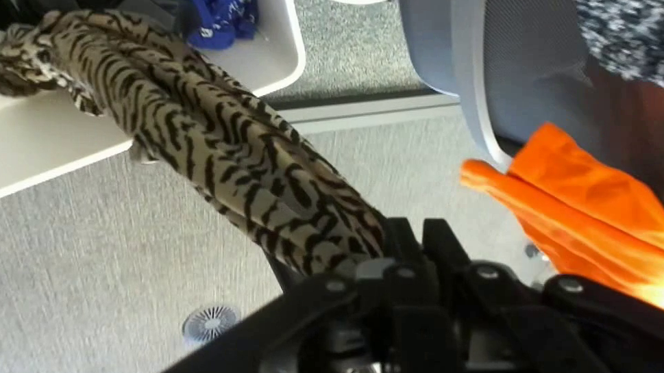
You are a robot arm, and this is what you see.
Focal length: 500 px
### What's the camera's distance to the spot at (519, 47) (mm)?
475

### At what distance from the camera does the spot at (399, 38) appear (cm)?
142.9

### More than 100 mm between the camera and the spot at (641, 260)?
Yes.

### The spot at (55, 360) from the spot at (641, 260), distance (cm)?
187.8

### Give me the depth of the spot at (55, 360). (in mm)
1715

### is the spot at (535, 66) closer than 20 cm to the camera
No.

